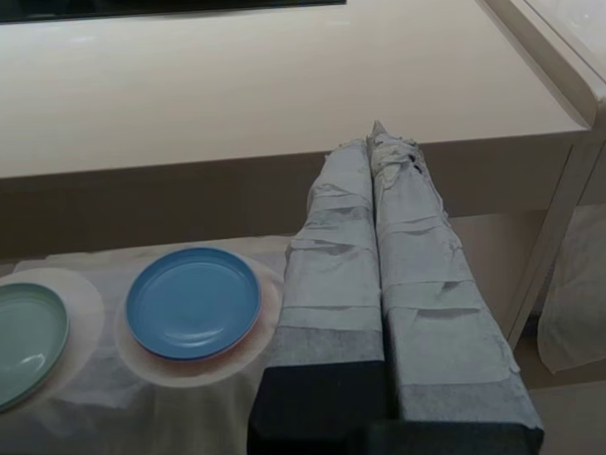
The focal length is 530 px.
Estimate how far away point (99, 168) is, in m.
0.40
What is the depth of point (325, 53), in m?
0.52
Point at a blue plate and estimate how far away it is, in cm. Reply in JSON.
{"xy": [193, 305], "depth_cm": 77.5}
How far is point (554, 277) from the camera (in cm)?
73.4
